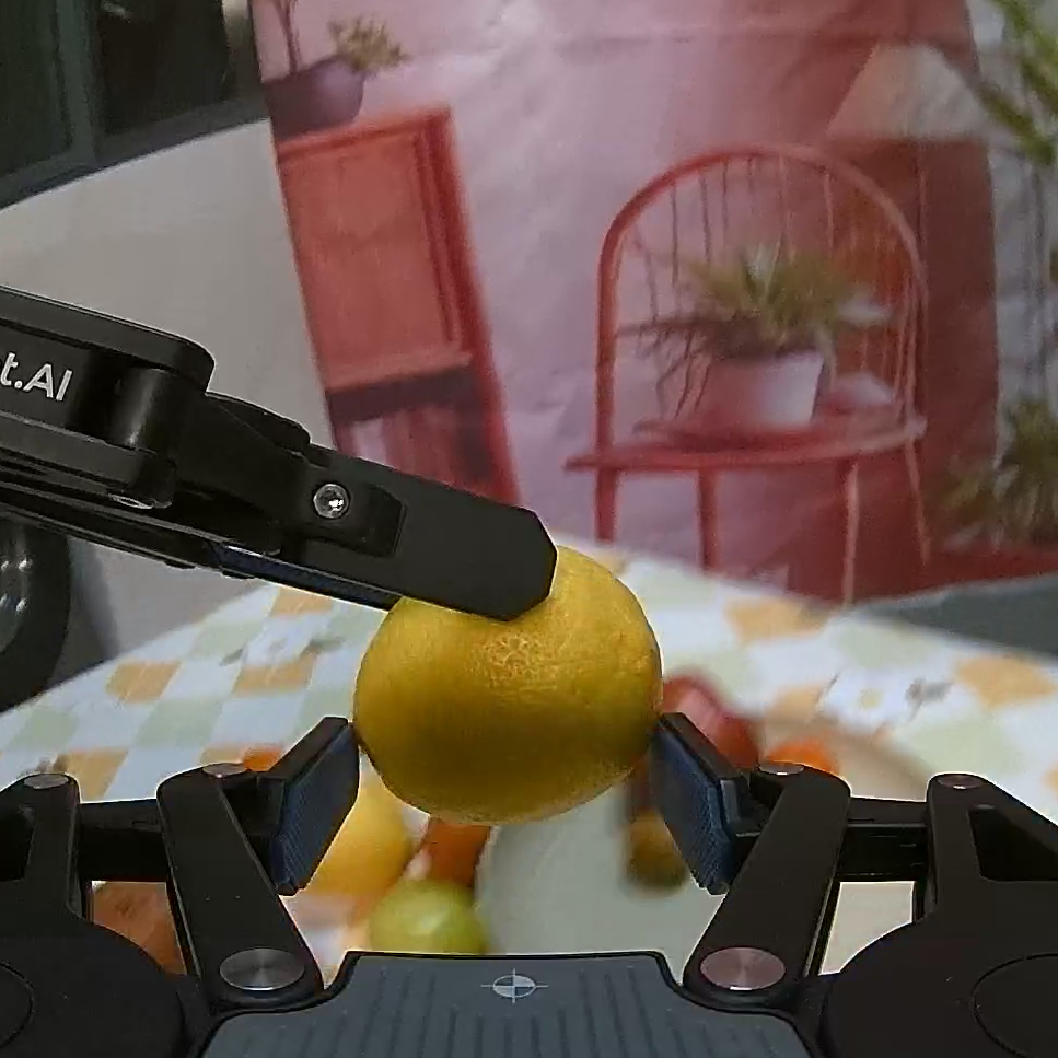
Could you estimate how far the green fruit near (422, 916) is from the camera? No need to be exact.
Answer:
11 inches
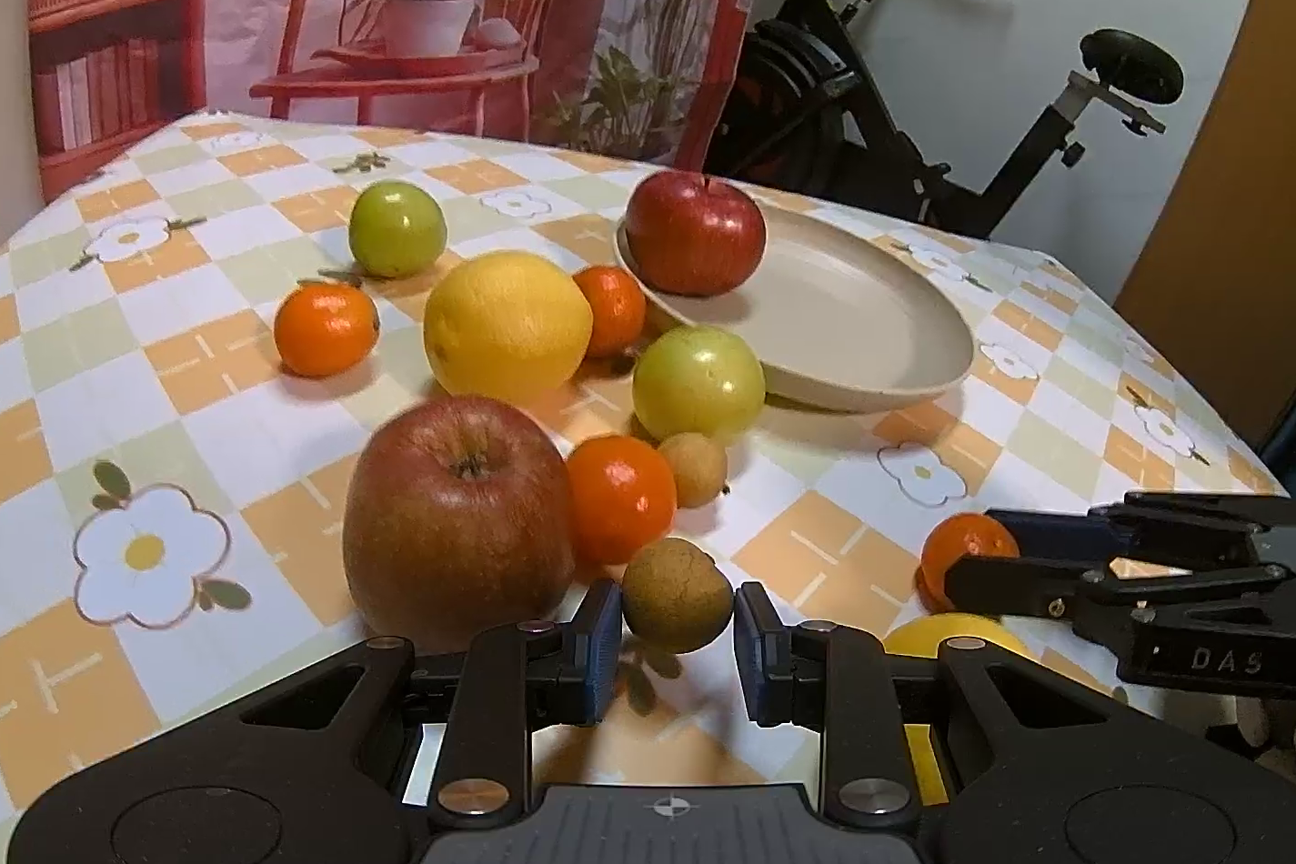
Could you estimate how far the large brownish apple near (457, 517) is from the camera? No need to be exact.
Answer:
6 inches
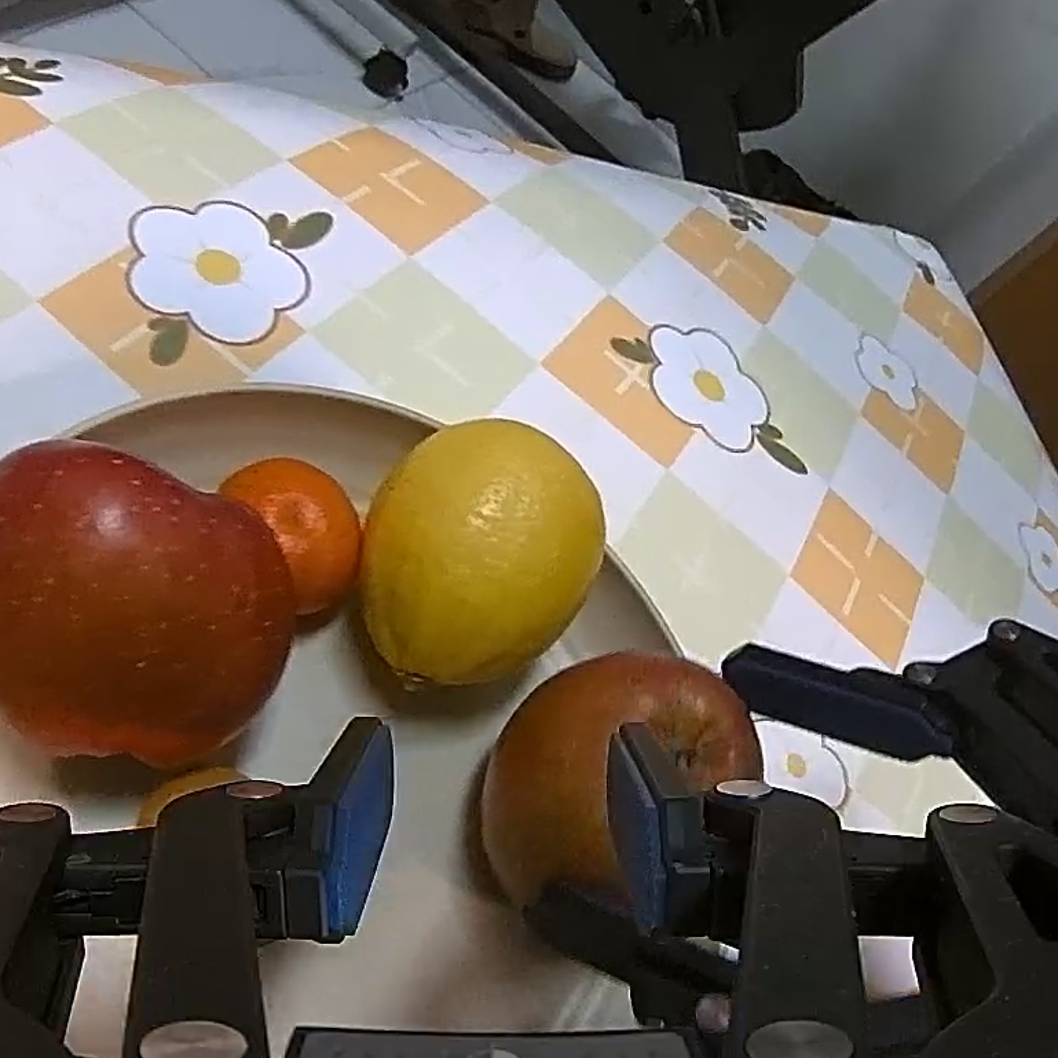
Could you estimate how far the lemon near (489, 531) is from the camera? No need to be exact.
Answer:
9 inches
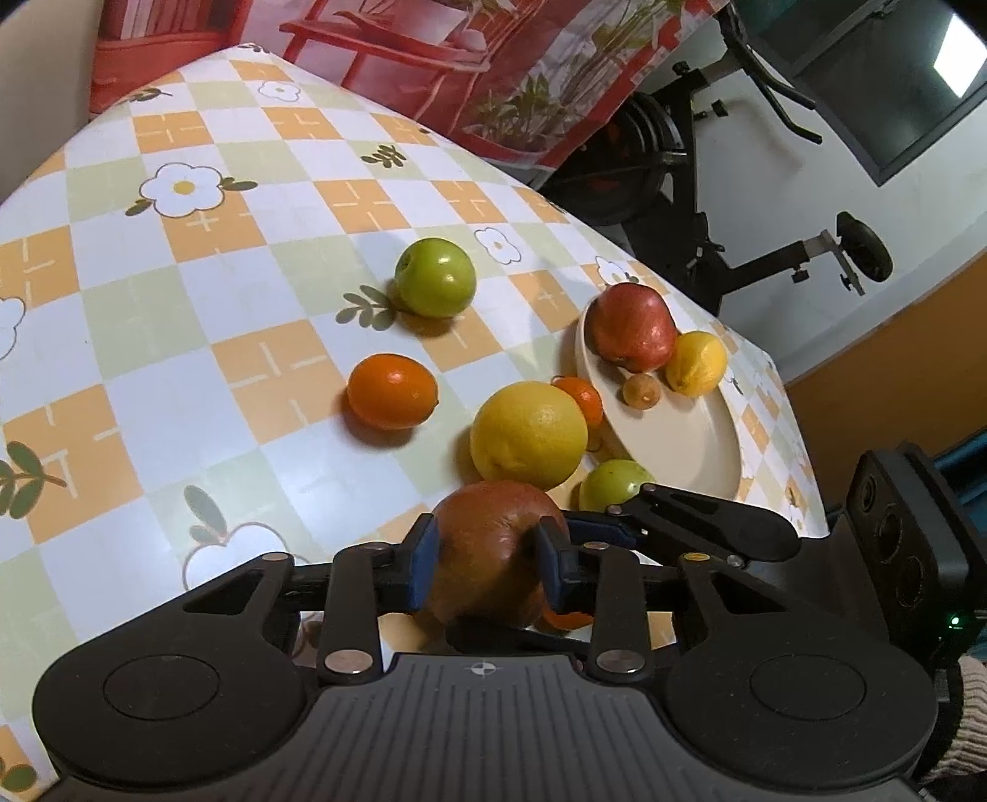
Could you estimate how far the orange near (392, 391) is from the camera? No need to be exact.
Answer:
8 inches
